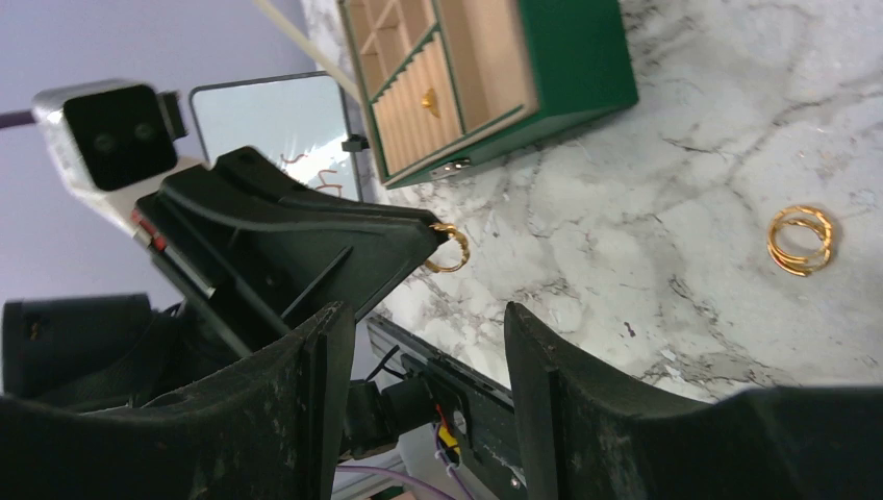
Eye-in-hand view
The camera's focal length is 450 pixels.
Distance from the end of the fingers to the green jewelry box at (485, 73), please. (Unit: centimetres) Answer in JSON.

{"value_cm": 16.4}

